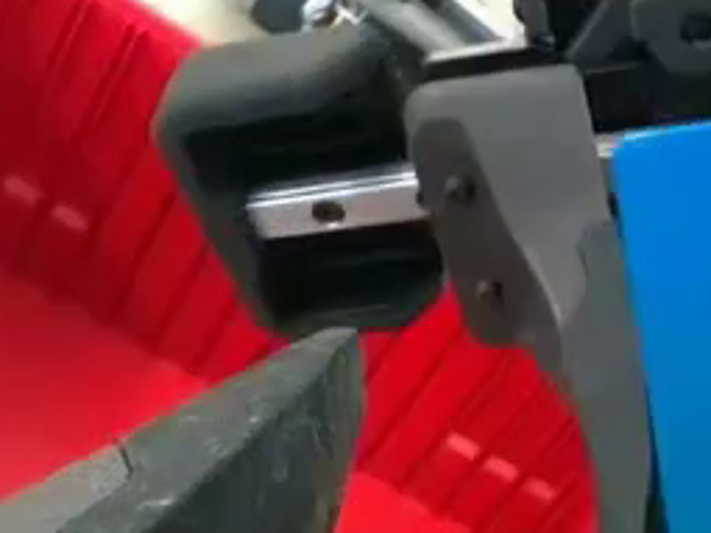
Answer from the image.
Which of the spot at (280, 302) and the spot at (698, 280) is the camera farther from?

The spot at (280, 302) sits farther back.

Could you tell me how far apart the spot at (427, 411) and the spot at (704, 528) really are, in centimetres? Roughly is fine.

approx 48 centimetres

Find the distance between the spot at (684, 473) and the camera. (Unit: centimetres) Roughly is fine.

Roughly 10 centimetres.

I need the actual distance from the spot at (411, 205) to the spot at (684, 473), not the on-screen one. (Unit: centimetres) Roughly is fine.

8 centimetres

